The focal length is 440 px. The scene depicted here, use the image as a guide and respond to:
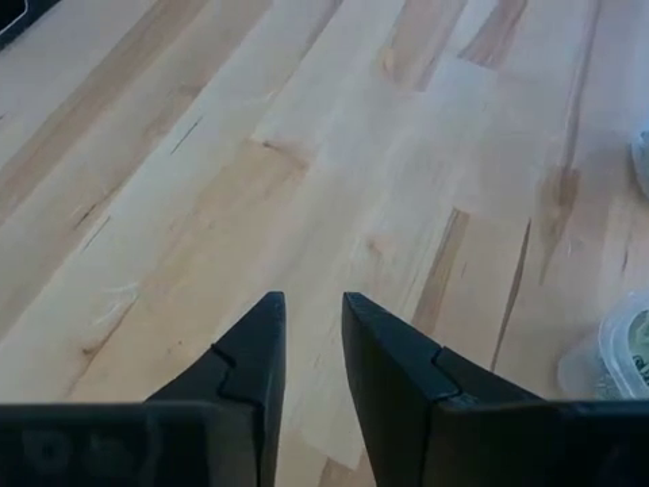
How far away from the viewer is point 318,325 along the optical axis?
224 mm

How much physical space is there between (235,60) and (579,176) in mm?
237

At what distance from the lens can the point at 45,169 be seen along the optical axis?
0.795ft

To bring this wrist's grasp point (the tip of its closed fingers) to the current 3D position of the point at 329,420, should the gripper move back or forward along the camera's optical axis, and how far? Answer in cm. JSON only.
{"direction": "forward", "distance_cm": 9.5}

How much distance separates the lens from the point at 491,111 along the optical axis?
30.9 cm

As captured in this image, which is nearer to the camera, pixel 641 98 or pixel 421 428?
pixel 421 428

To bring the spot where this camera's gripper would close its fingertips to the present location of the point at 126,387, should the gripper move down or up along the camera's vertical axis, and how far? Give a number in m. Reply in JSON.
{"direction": "down", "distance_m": 0.049}

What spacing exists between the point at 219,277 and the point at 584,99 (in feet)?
0.927

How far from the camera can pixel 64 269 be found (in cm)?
21.8

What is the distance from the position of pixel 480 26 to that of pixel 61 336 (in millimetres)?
358

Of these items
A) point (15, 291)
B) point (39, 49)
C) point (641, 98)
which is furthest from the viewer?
point (641, 98)

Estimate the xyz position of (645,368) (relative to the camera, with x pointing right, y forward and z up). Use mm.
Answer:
(132, 195, -52)

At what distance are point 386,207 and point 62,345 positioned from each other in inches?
7.35

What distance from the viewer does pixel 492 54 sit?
13.22 inches

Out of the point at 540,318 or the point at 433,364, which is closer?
the point at 433,364

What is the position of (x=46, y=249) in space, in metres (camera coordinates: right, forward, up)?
(-0.149, 0.221, -0.003)

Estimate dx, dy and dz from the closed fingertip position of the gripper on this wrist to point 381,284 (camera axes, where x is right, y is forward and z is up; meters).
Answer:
(0.030, 0.130, -0.004)

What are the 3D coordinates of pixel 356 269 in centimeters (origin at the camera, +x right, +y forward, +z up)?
(1.6, 24.1, -1.4)

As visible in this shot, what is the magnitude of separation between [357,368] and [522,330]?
174mm

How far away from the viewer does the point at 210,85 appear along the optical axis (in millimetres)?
288

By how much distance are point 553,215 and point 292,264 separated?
160mm

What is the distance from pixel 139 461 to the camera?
0.109 feet

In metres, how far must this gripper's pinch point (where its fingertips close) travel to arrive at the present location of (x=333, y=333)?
0.117

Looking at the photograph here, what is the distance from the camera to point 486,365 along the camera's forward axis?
0.746 feet

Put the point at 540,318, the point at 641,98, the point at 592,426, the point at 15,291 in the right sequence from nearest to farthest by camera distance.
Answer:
the point at 592,426 < the point at 15,291 < the point at 540,318 < the point at 641,98

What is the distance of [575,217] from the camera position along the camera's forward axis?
0.909 ft

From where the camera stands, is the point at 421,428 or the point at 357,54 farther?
the point at 357,54
